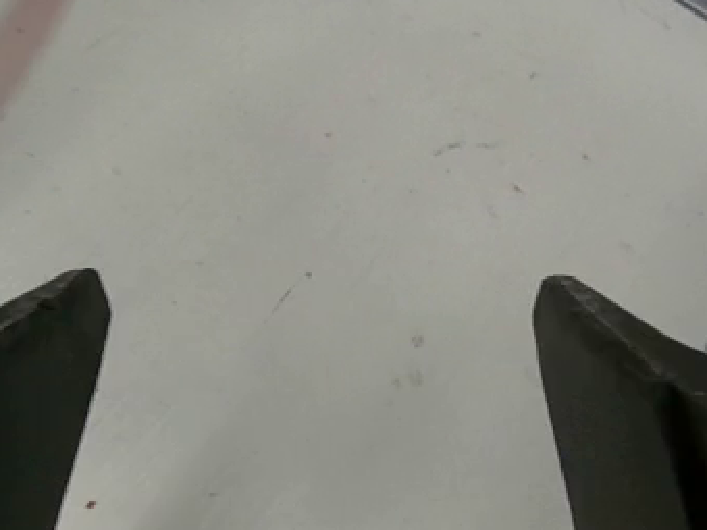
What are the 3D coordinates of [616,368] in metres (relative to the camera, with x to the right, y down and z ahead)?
(0.034, 0.013, 0.107)

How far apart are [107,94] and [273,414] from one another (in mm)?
149

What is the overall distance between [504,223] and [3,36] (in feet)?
0.74

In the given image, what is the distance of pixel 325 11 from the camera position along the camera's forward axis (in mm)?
398

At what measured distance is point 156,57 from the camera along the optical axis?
0.35 metres

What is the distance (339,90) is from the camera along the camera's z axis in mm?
371

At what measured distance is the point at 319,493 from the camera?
270 millimetres

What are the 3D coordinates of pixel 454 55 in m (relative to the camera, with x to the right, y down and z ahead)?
(0.052, -0.107, 0.411)

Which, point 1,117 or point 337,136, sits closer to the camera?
point 1,117

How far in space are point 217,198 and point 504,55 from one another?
0.19m

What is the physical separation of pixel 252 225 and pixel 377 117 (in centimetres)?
8.9

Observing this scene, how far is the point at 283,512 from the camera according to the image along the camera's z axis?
26.3 centimetres

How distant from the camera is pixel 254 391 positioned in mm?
281

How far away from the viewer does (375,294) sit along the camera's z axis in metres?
0.32

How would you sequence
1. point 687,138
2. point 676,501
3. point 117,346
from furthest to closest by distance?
1. point 687,138
2. point 117,346
3. point 676,501

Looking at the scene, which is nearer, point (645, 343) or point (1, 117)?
point (645, 343)

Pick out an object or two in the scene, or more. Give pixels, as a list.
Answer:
- cable [7, 38]

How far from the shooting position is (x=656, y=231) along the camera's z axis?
1.272 feet
